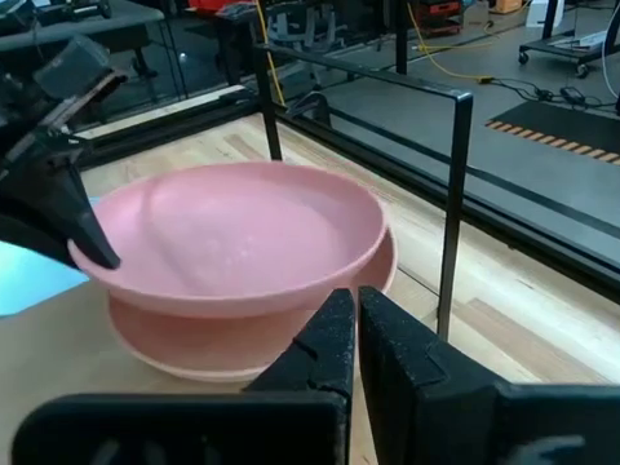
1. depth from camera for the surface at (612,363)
~10.6 inches
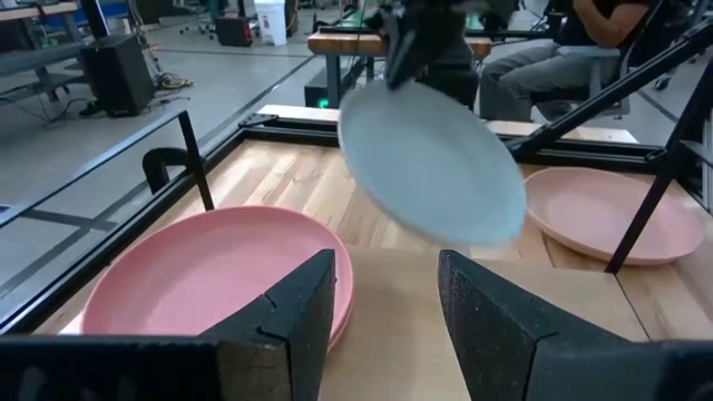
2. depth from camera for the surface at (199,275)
~12.5 inches
